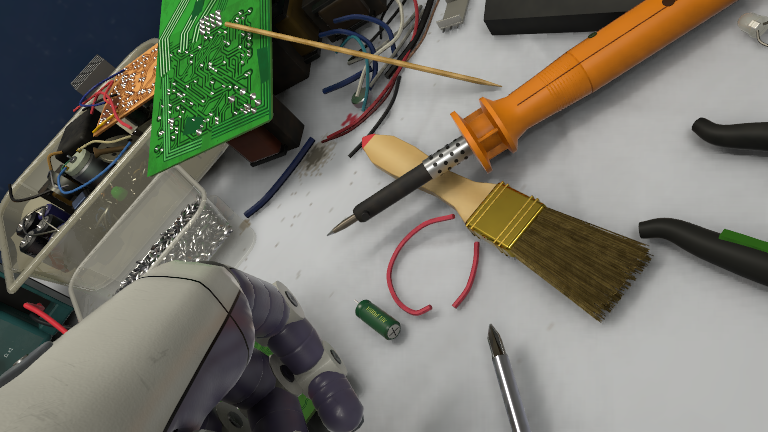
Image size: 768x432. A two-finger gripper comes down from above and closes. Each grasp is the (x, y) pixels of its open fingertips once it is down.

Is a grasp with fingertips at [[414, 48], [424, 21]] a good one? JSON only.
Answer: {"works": false, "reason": "misses"}

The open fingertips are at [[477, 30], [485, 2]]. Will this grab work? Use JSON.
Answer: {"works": false, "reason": "misses"}

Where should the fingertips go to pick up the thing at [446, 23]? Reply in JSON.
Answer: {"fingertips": [[447, 39], [455, 11]]}

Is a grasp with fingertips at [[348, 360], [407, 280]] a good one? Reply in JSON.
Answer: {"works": true}

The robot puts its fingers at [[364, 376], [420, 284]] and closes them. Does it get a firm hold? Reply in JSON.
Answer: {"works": true}

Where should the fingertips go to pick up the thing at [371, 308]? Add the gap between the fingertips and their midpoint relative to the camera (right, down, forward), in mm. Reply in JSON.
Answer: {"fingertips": [[361, 352], [402, 292]], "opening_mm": 32, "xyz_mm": [-1, 48, 249]}

